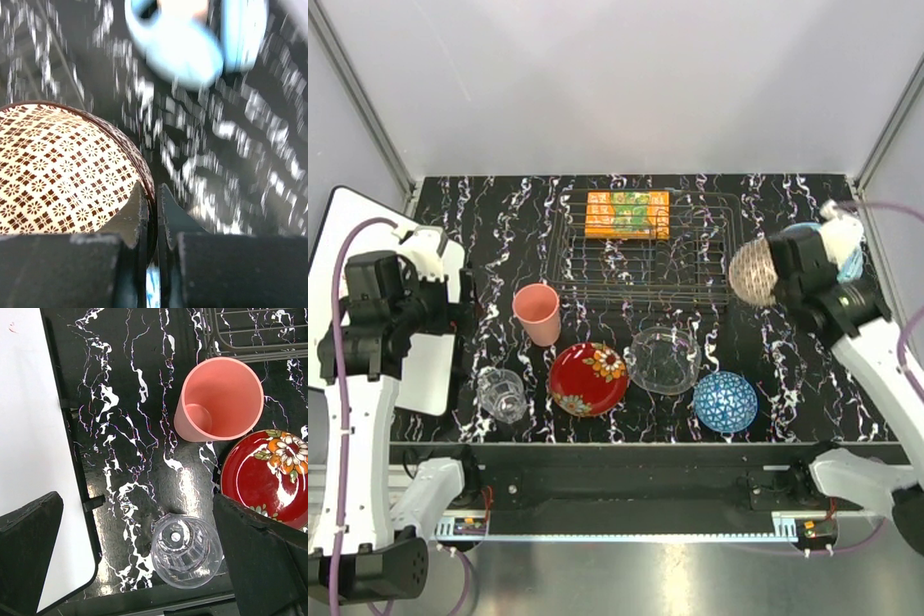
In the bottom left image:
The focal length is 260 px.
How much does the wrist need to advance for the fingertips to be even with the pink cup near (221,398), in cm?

About 20.6 cm.

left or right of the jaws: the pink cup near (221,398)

It's right for the pink cup near (221,398).

